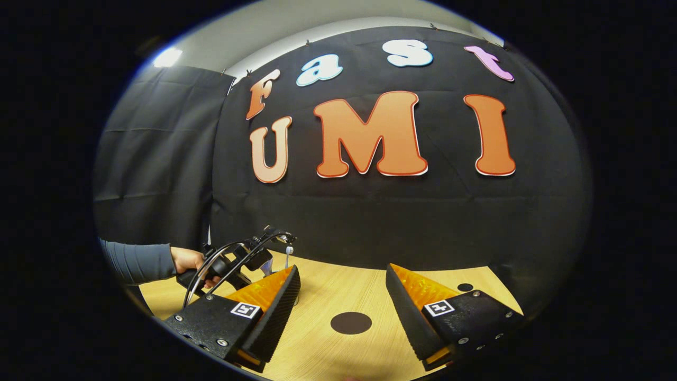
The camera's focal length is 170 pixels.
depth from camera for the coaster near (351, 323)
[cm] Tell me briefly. Looks like 27.6 cm.
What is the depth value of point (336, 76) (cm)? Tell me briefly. Point (336, 76) sits about 50.3 cm away.
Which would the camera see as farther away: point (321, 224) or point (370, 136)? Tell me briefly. Point (321, 224) sits farther back.
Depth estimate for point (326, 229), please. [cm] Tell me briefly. Looks like 61.3 cm.
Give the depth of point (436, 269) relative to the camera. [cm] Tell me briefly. Somewhere near 46.0 cm.
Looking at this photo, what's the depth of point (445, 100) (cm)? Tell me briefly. It's 35.1 cm away.
